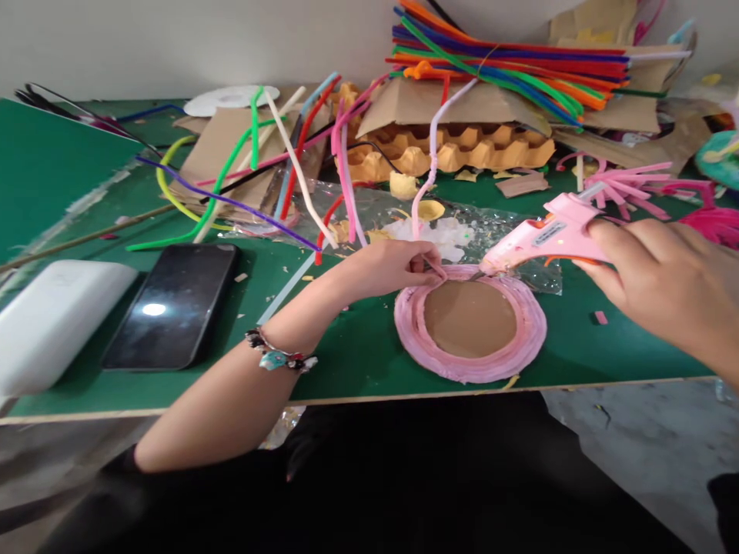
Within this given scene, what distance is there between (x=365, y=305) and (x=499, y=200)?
0.26 m

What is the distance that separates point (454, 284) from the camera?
0.814 feet

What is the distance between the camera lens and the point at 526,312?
22.0 cm

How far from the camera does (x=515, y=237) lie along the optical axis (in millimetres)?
185

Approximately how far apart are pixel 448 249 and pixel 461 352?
0.15m

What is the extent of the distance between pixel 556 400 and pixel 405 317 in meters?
0.95

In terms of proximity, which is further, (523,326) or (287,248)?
(287,248)

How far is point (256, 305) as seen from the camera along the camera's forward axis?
263 mm

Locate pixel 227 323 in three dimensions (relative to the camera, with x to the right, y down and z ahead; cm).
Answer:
(-13.5, 5.9, 25.6)

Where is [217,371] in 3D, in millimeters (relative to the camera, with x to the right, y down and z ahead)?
(-99, 83, 177)

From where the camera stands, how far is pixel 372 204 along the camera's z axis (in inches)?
12.09

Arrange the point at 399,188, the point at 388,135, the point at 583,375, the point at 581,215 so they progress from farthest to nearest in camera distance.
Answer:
the point at 388,135 → the point at 399,188 → the point at 583,375 → the point at 581,215

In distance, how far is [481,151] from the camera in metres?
0.30

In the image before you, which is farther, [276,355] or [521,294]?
[521,294]

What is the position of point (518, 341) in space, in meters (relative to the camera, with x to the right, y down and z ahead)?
(0.137, 0.079, 0.208)

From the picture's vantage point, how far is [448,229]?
285mm

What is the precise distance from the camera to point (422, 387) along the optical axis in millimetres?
210

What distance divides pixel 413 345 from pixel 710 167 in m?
0.53

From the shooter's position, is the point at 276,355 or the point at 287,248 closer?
the point at 276,355

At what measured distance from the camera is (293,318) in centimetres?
18.0

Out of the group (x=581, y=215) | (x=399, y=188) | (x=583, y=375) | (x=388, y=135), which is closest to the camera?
(x=581, y=215)

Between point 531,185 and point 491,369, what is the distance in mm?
316

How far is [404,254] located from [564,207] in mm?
125
